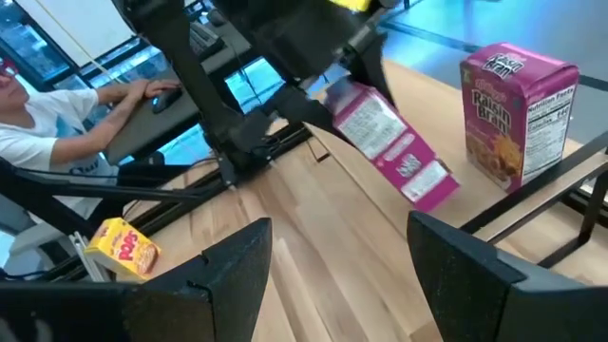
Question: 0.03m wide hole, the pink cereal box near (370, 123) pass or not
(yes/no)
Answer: No

